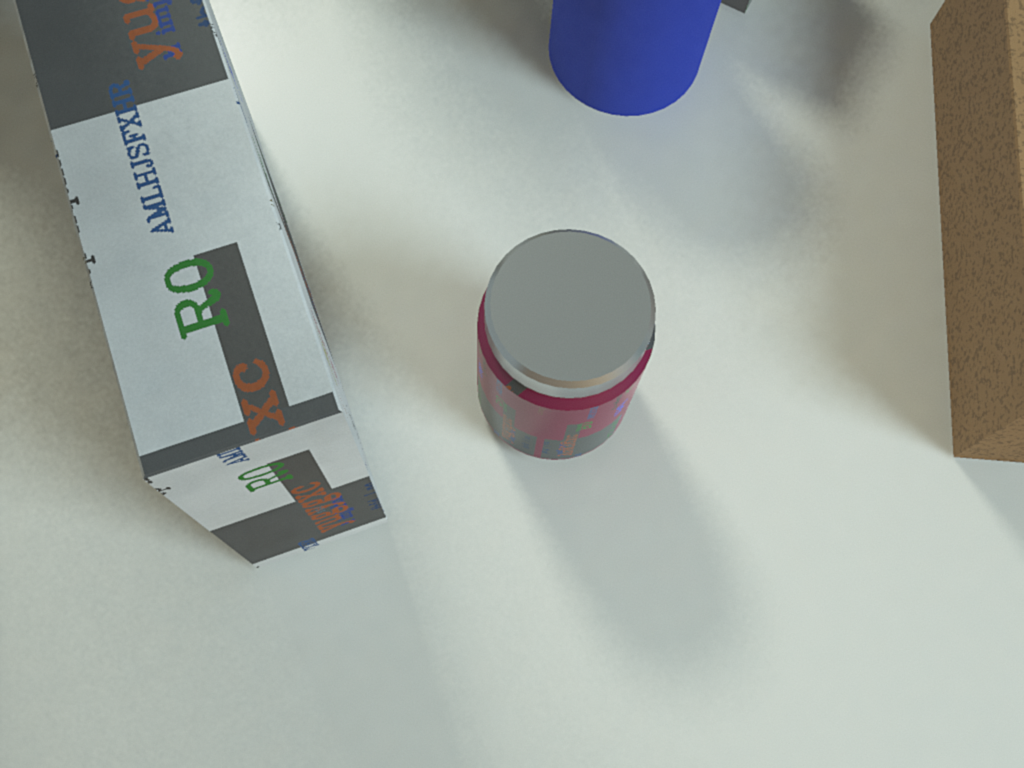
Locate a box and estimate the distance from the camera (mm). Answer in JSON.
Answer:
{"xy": [197, 276], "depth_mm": 314}

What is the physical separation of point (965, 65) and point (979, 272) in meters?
0.103

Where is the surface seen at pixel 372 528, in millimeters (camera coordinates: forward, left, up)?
(455, 59, -61)

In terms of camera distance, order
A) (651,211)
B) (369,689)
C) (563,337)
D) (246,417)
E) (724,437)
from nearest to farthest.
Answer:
(246,417) < (563,337) < (369,689) < (724,437) < (651,211)

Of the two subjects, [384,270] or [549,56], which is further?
[549,56]

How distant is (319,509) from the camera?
15.56 inches

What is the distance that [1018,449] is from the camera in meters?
0.454

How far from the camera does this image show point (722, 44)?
53.5 cm

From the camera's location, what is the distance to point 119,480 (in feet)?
1.505

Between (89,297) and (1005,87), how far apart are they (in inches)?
15.88

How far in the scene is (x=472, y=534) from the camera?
1.496 ft

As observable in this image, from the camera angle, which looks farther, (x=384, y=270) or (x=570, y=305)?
(x=384, y=270)

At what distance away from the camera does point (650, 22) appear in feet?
1.486

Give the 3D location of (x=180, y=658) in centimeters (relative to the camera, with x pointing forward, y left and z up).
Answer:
(43.7, 13.3, -11.0)

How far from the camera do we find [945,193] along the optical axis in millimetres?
504

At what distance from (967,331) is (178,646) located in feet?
1.169

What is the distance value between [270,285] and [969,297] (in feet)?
1.014

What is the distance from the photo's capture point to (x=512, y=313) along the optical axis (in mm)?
382
